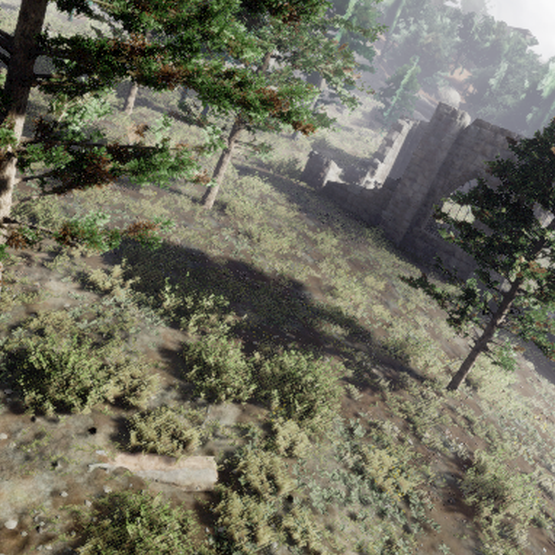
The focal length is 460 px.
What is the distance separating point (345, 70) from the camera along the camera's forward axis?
15115 millimetres

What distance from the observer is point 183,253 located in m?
13.0

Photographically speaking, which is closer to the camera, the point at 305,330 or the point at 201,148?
the point at 201,148

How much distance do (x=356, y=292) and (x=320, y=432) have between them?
638 centimetres

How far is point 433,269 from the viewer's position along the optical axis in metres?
20.9

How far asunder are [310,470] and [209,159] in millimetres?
16553

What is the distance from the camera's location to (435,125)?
66.8 ft

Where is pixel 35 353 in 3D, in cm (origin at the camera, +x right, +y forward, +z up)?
(-408, 781, -131)

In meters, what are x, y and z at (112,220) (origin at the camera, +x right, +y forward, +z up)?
(-4.61, 13.15, 1.57)

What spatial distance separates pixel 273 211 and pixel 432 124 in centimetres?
814

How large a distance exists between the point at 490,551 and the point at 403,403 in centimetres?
361

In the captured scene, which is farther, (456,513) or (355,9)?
(355,9)

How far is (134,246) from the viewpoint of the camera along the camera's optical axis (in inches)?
486

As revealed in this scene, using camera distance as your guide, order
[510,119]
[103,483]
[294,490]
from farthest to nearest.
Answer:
1. [510,119]
2. [294,490]
3. [103,483]

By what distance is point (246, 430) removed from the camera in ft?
26.4

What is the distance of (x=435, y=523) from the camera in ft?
26.6

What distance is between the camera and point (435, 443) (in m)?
10.0

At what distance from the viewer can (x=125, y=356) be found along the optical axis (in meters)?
8.49

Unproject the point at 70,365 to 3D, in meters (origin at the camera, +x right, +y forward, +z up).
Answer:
(-3.23, 7.21, -1.39)

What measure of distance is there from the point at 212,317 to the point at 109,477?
4.78 m

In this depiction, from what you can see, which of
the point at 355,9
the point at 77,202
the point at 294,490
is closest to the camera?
the point at 294,490

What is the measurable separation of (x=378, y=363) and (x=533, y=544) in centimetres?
502

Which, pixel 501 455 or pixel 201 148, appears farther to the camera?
pixel 501 455
